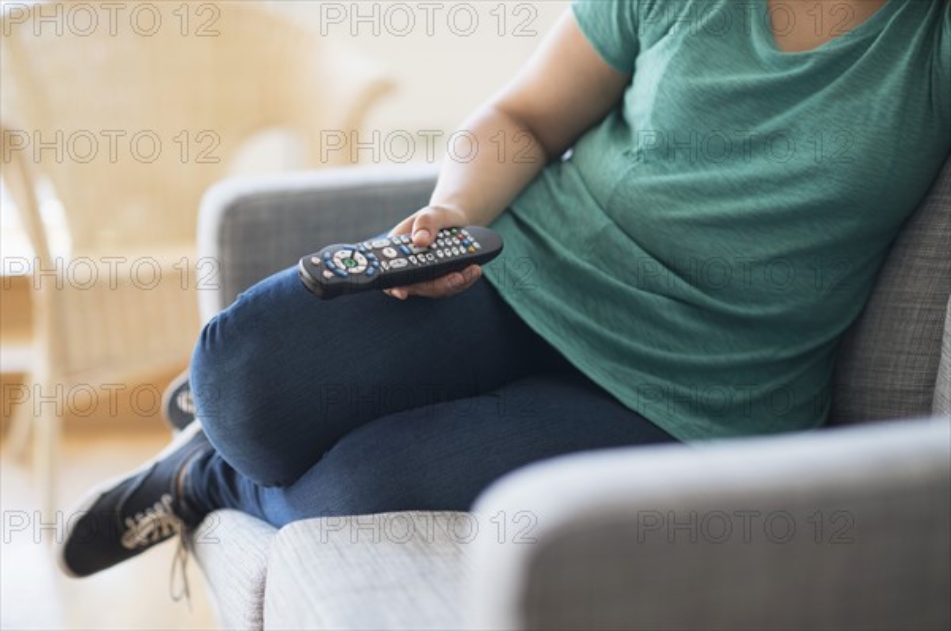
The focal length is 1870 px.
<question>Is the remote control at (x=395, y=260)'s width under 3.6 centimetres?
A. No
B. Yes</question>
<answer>A.</answer>
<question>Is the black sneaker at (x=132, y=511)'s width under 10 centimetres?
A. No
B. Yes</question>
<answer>B.</answer>
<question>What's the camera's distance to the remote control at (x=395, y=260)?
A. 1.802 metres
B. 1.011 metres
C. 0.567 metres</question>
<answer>A.</answer>
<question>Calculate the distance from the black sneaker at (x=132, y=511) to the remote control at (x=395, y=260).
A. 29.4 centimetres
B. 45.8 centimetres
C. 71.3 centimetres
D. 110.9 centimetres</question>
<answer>B.</answer>
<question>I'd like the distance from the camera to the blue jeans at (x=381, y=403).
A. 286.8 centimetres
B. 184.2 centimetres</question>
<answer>B.</answer>
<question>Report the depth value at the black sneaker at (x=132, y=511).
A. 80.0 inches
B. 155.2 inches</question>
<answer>A.</answer>
